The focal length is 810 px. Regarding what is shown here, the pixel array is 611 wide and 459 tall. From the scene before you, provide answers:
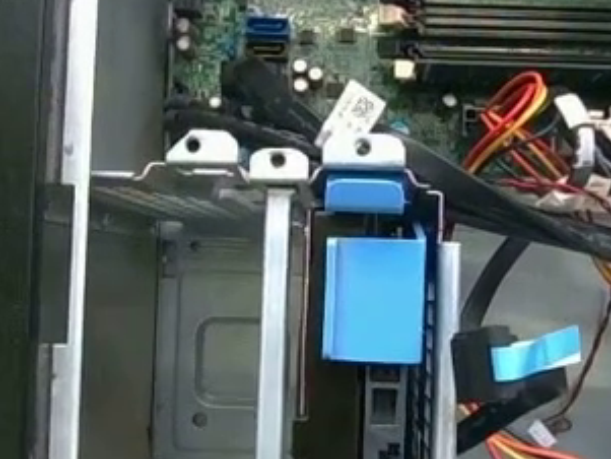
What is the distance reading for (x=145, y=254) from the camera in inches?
11.93

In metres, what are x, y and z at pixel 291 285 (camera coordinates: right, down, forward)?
(-0.003, 0.012, 0.176)

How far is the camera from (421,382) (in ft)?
0.579

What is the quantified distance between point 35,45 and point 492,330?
0.104 m

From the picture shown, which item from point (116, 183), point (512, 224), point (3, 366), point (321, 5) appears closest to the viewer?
point (3, 366)

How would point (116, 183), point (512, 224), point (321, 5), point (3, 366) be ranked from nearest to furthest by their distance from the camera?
point (3, 366)
point (116, 183)
point (512, 224)
point (321, 5)

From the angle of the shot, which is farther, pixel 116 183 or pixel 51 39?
pixel 116 183

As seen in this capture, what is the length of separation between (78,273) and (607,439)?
0.782 ft

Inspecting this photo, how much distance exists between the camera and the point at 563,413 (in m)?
0.317

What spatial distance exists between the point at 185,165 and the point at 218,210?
0.097m

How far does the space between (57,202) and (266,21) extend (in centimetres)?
16.9

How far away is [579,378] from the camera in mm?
316

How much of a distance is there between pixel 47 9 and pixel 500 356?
111mm

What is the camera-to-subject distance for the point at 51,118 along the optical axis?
163 millimetres

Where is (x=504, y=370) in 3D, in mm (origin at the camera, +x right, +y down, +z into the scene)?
(37, 26, 147)

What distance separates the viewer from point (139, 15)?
276 millimetres

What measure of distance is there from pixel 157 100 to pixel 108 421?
0.118 meters

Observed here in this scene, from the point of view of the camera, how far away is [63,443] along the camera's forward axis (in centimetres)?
16.2

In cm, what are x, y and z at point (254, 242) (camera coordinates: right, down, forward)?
(-2.0, 0.5, 32.6)

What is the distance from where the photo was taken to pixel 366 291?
169 millimetres

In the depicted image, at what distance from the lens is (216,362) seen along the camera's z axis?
325 mm

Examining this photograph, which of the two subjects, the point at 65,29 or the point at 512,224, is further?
the point at 512,224

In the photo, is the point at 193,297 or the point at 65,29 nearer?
the point at 65,29
